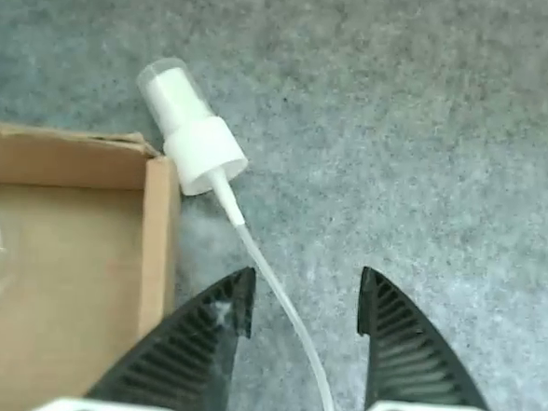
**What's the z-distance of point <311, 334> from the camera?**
Maybe 5.8 inches.

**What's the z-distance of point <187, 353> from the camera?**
Maybe 3.6 inches.

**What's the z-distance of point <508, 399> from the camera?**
Maybe 6.0 inches.

